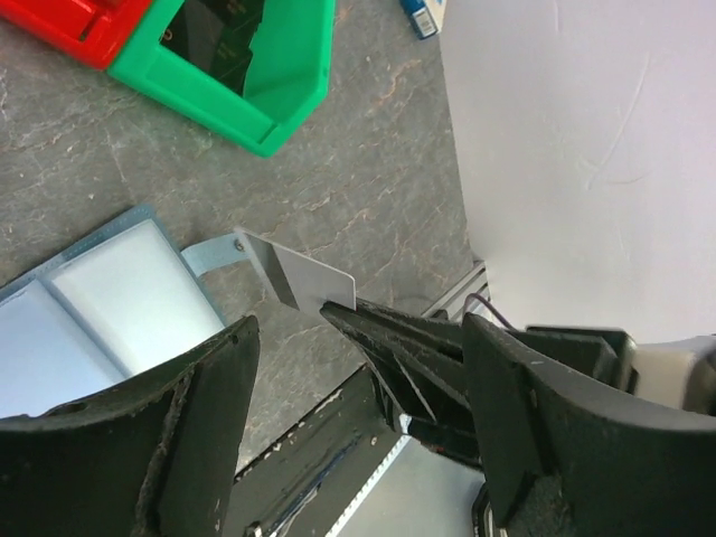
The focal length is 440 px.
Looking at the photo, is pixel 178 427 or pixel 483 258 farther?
pixel 483 258

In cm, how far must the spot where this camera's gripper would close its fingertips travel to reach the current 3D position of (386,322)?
5.3

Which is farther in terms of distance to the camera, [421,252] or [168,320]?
[421,252]

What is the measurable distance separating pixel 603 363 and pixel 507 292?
0.643 m

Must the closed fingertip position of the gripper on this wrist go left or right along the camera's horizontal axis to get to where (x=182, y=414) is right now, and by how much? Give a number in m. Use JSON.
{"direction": "left", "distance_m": 0.034}

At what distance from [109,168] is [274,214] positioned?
137mm

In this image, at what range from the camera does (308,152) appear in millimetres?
413

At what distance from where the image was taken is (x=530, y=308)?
30.68 inches

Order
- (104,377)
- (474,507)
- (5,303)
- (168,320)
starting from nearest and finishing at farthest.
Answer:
(5,303), (104,377), (168,320), (474,507)

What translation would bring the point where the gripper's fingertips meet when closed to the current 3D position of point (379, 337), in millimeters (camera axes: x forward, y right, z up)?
(49, 9, -11)

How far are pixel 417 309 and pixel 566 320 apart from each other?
32.5 centimetres

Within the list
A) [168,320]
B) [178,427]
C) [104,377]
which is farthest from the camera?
[168,320]

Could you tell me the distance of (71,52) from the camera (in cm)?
22.0

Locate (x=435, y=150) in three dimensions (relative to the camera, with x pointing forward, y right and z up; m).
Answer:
(0.656, 0.106, 0.179)

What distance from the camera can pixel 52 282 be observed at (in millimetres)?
223

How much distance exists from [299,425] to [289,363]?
59 millimetres

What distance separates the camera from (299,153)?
1.320ft

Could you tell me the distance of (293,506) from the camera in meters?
0.373

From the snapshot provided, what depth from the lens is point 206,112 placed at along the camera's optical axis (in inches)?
10.94

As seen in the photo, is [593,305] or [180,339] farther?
[593,305]

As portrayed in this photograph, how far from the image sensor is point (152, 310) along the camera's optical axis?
0.869 ft

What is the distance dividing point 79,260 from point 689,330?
0.778m

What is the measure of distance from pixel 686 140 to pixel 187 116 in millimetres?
643

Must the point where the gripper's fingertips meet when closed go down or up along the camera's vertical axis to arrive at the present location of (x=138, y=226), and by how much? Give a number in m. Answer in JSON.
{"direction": "up", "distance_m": 0.044}

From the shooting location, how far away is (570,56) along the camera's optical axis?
638 millimetres

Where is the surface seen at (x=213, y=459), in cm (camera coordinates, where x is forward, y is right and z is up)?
(10.2, -3.6, -4.4)

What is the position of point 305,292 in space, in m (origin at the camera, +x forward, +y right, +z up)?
(0.217, -0.029, -0.011)
